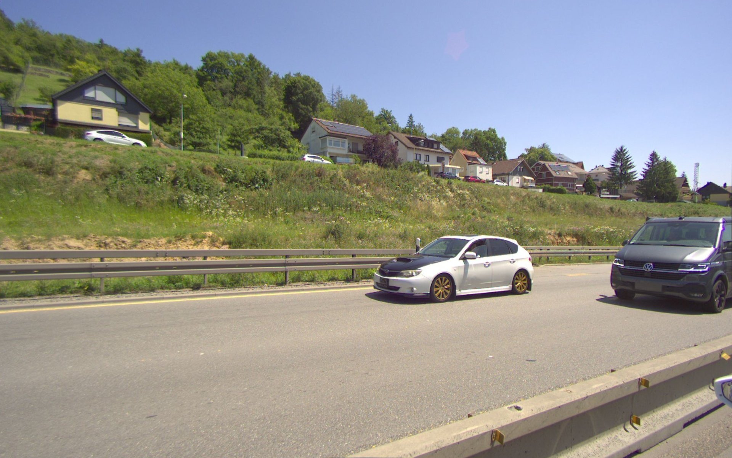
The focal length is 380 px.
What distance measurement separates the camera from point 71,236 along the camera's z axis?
12.3 meters

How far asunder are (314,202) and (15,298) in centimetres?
2210

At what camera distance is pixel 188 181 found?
2659 centimetres

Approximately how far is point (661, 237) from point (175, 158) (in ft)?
102

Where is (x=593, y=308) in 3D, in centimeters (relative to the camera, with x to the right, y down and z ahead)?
(445, 146, 743)

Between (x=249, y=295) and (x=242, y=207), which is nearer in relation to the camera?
(x=249, y=295)

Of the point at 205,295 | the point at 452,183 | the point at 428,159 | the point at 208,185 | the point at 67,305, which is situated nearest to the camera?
the point at 67,305

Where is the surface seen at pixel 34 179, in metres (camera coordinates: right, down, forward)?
(-18.81, -2.83, 21.11)

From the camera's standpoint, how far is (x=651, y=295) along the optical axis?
9141mm

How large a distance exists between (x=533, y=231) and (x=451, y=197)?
1814cm

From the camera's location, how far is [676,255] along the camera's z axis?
8.34 m

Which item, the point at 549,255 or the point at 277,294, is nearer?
the point at 277,294

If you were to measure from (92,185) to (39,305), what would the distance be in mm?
19569

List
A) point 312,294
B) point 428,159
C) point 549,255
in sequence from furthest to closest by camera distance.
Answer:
point 428,159
point 549,255
point 312,294

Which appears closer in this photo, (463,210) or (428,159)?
(463,210)

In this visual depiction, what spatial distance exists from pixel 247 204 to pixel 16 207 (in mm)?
11834

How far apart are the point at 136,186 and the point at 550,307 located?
79.2 ft

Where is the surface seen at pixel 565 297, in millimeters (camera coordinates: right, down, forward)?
(4615, 1472, 8808)

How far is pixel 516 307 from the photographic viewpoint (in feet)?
24.1

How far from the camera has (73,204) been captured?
20.9 meters

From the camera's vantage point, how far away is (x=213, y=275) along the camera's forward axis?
9.19m

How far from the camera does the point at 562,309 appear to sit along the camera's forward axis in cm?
730

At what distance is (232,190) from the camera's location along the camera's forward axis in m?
26.3
